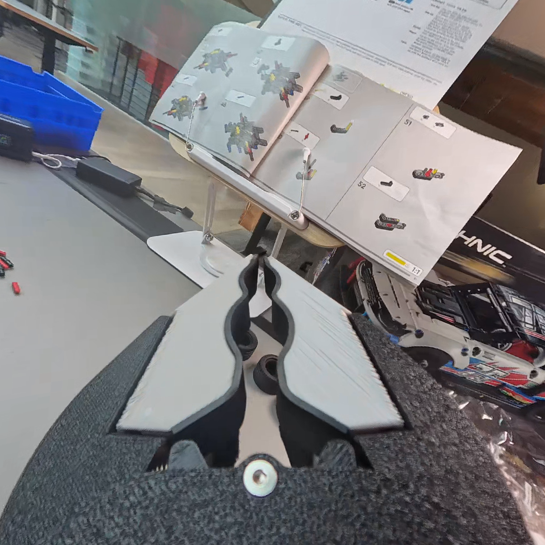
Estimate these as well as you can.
**Which has more distance from the camera: point (276, 473) or point (203, 115)?**
Point (203, 115).

**Could you check if point (478, 437) is closer to the camera than 0.03 meters? (yes/no)**
No.

**Could you estimate how far point (479, 318) is from the camera? I need it in m. A rough figure will do.**
0.39 meters.

**Camera distance of point (177, 226)? I need it in m. A rough figure will do.**
0.59 meters.

**Depth of point (298, 281) from the viewer? I need it in m. A rough figure will do.**
0.11 meters.

**How far away does point (214, 479) sit from the point where this was shot? I need it in m. A rough figure will do.**
0.05 meters.

